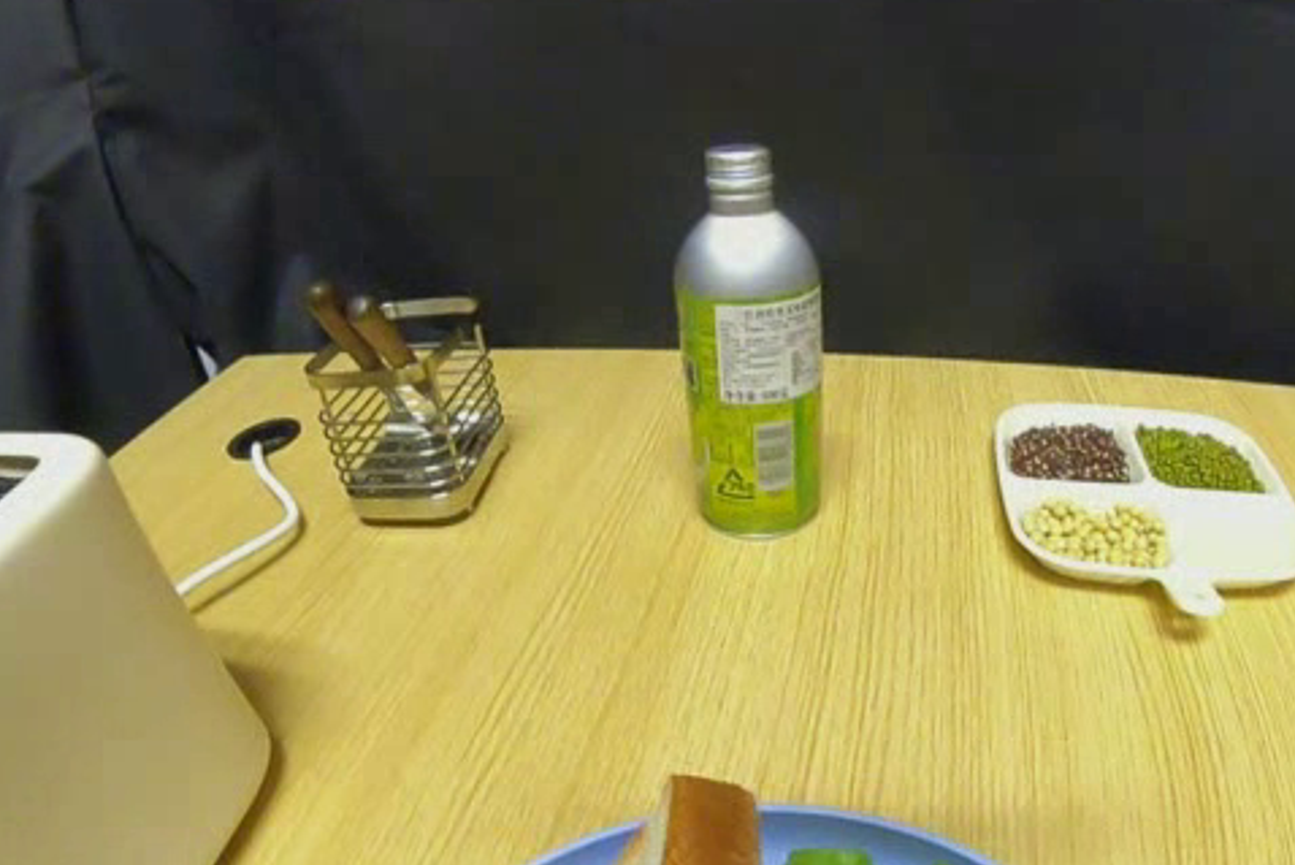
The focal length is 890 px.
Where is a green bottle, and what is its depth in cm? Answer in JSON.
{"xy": [743, 261], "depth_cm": 35.2}
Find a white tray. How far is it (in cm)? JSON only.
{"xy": [1239, 532], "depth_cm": 37.8}
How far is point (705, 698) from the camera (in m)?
0.346
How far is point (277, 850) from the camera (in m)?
0.283
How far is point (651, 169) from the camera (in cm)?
63.5
